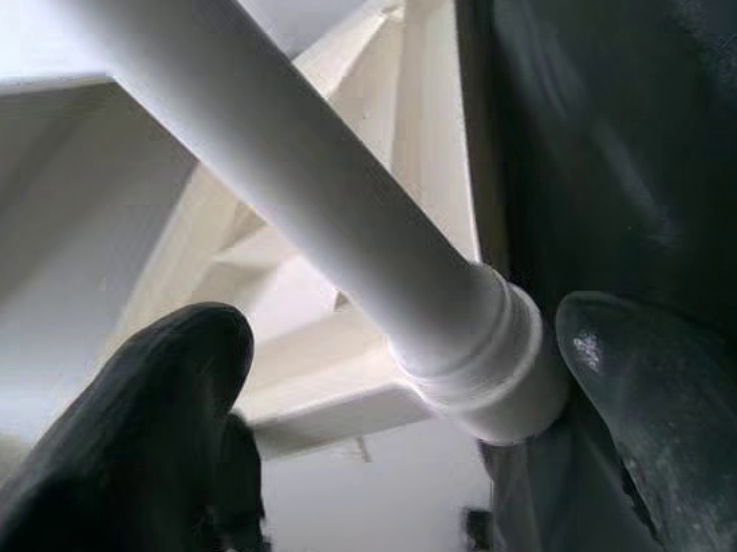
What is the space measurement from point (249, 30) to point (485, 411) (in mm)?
84

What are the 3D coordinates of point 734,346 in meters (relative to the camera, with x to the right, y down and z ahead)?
(0.049, 0.009, 0.073)

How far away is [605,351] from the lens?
0.260 ft

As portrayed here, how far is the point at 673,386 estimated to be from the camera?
0.074 meters

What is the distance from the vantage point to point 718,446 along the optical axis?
6.3cm

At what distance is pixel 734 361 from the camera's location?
7.0 centimetres

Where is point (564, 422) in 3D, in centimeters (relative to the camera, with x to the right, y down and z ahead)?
(3.9, 2.9, 10.9)

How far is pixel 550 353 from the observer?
0.347ft

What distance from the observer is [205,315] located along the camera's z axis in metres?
0.087

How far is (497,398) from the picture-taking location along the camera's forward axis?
0.110m

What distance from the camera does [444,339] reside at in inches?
4.26

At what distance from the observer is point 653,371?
78mm

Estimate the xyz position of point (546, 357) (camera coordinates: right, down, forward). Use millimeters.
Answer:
(35, 16, 107)
